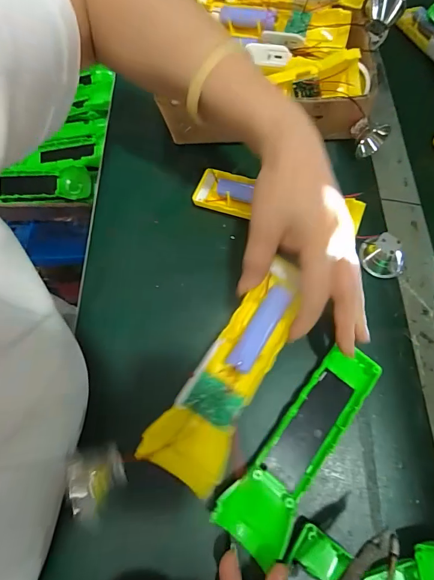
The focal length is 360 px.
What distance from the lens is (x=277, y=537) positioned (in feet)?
0.85

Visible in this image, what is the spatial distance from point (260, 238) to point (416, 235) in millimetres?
197

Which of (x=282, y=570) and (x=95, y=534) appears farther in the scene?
(x=95, y=534)

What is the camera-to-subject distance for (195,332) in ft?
1.09

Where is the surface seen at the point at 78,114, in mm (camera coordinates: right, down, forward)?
(-213, -280, 581)

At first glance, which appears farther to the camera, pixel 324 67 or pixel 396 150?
pixel 396 150

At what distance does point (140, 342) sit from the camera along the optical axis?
0.33m

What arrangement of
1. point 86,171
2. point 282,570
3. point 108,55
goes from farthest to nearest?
point 86,171
point 108,55
point 282,570

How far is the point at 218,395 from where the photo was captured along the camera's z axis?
0.799 feet

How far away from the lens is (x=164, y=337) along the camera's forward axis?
33.0 centimetres

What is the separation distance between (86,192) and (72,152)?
71 mm

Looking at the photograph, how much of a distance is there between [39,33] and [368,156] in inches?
12.14

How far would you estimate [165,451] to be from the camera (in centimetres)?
25.9

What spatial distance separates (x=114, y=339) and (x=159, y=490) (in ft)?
0.41

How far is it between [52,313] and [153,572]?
0.639 feet

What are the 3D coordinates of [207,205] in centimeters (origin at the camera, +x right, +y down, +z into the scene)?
(-0.6, -8.5, 35.8)

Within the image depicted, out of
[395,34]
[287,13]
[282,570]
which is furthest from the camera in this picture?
[395,34]

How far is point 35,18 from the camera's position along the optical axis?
218 mm

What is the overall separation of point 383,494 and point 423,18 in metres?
0.54

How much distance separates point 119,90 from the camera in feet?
1.34

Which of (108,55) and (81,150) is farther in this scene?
(81,150)

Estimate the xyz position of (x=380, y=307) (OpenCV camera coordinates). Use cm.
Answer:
(15.2, 1.5, 31.7)

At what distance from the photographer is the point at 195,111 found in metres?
0.26
